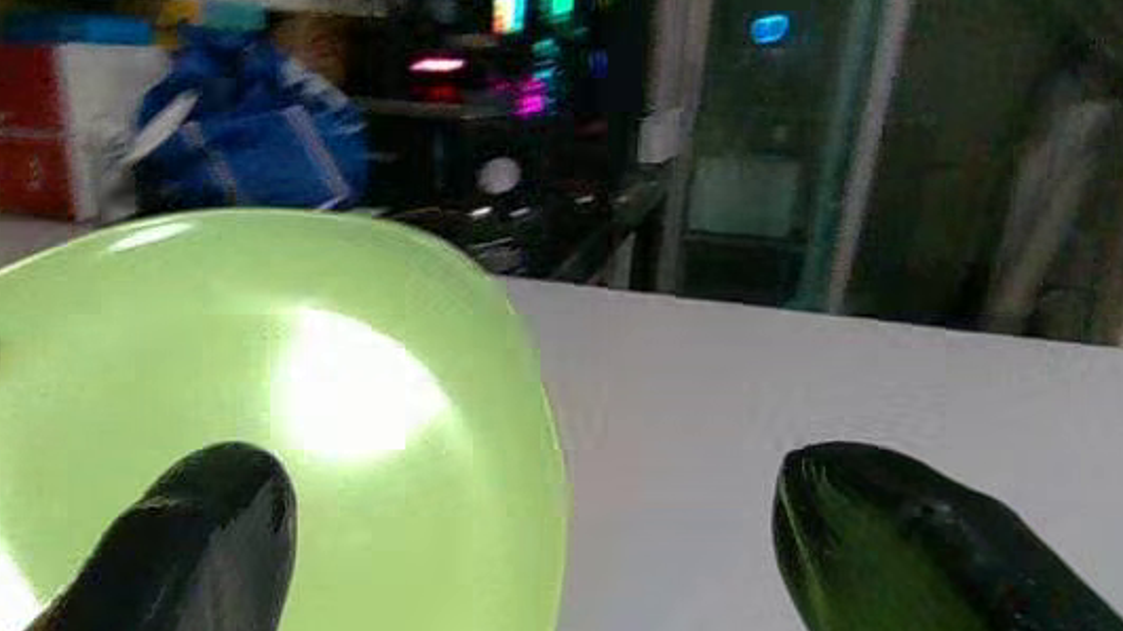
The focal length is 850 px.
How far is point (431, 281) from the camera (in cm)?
29.2
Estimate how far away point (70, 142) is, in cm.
101.1
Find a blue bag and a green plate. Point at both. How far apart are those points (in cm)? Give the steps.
Blue bag: pixel (258, 131), depth ~ 101.9 cm
Green plate: pixel (343, 342), depth ~ 29.0 cm
Difference in the image plane ~ 37.2 cm
Depth difference = 101.9 - 29.0 = 72.9 cm
Total distance = sqrt(difference in the image plane**2 + depth difference**2) = sqrt(37.2**2 + 72.9**2) = 81.8 cm
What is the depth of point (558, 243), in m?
1.034
